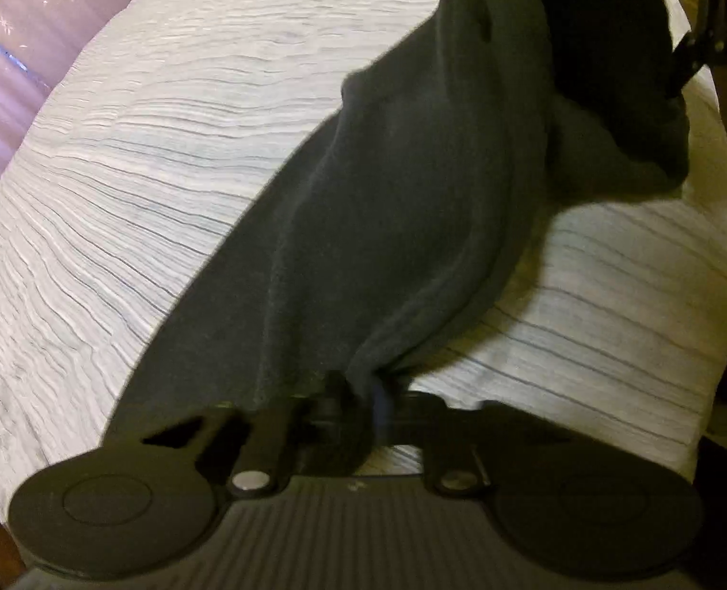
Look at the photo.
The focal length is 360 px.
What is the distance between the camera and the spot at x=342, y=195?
approximately 16.7 centimeters
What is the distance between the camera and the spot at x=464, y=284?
approximately 14.4 centimeters
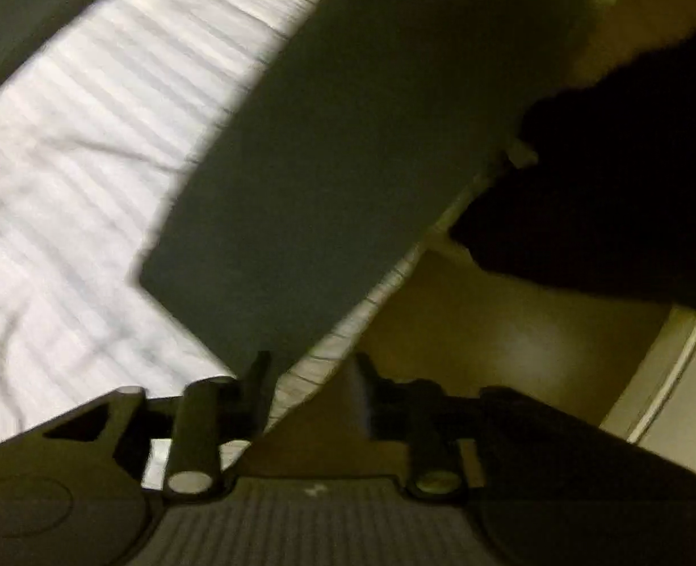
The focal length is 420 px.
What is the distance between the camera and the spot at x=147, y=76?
approximately 21.0 centimeters
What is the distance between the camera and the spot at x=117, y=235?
approximately 22.0 centimeters
